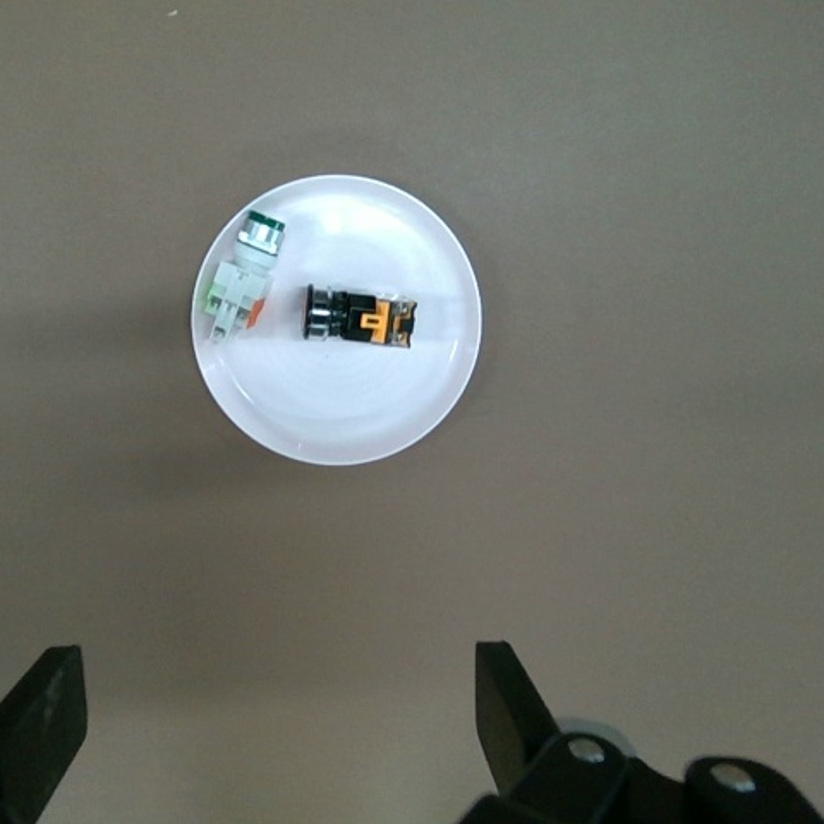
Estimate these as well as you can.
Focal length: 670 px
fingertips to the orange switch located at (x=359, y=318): 265mm
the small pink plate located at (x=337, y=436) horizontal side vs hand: Right
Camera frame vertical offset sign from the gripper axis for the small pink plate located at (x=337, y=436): Up
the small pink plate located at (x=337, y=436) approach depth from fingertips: 292mm
